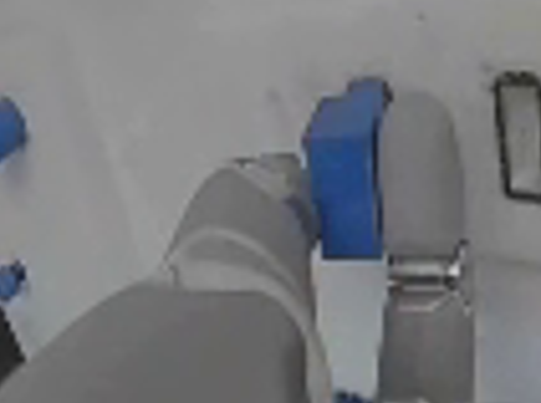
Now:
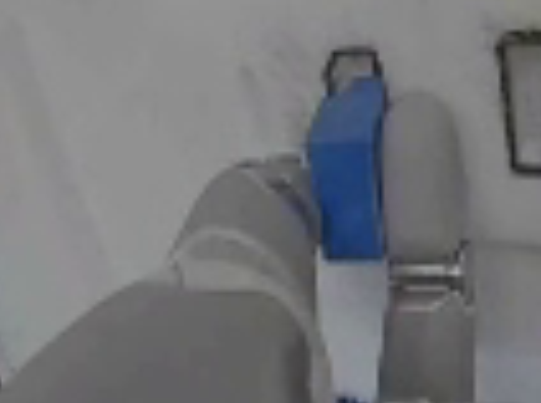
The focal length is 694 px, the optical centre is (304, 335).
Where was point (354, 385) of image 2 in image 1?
[353, 379]
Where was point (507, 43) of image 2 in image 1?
[502, 83]
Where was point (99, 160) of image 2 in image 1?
[137, 165]
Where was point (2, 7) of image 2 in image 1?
[53, 19]
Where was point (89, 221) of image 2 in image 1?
[125, 220]
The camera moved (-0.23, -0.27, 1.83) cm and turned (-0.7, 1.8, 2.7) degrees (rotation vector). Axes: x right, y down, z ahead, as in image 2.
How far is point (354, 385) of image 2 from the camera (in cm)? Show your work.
In image 1: (353, 379)
Lens distortion: too large to triangulate
Depth by eye ~ 20.2 cm
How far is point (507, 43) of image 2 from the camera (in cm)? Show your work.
In image 1: (502, 83)
Lens distortion: too large to triangulate
Depth by eye ~ 11.7 cm
